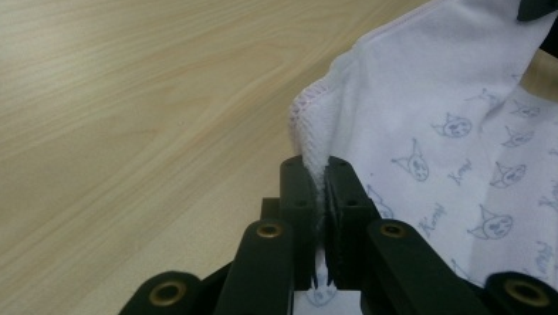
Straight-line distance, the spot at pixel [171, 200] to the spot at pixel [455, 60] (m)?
0.229 m.
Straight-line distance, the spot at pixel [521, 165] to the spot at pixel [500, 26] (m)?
0.111 m.
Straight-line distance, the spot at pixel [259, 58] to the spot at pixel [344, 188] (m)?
0.174 m.
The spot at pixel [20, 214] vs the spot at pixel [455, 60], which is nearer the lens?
The spot at pixel [20, 214].
